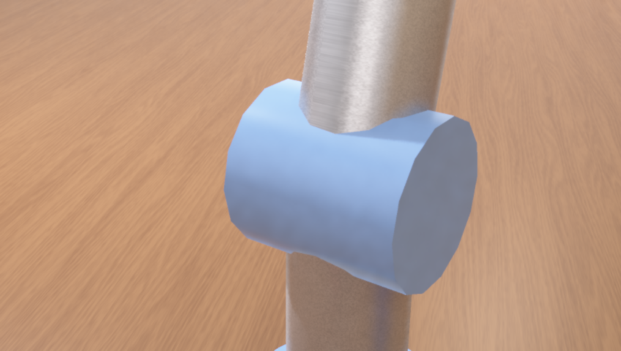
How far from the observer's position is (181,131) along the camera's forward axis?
1.042 m

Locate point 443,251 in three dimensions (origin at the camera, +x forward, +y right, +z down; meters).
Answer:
(0.465, 0.075, 0.043)

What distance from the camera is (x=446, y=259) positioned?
47.2cm

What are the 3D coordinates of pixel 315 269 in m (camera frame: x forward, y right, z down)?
(0.457, 0.003, 0.052)

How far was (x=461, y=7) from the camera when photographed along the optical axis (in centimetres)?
170.8

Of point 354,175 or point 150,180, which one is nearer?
point 354,175

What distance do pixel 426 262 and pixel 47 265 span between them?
41.3 cm

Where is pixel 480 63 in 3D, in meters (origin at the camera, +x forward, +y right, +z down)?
(1.331, 0.273, -0.180)

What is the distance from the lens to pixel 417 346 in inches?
24.78

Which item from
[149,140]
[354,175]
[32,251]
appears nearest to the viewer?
[354,175]

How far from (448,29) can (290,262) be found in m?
0.158

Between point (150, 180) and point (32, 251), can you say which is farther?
point (150, 180)

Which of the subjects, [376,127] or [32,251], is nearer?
[376,127]

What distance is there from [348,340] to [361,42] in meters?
0.169

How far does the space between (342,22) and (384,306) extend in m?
0.160

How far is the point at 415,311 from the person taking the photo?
0.674 metres

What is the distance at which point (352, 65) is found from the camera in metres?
0.422

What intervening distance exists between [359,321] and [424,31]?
16.4 cm

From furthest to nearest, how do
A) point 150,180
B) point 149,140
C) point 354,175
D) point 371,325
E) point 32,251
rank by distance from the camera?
point 149,140 > point 150,180 > point 32,251 > point 371,325 > point 354,175

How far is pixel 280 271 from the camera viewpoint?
72.9 centimetres

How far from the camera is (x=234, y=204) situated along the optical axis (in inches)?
18.23

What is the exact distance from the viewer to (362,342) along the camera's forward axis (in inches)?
18.54

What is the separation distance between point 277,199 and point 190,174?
49.2 centimetres
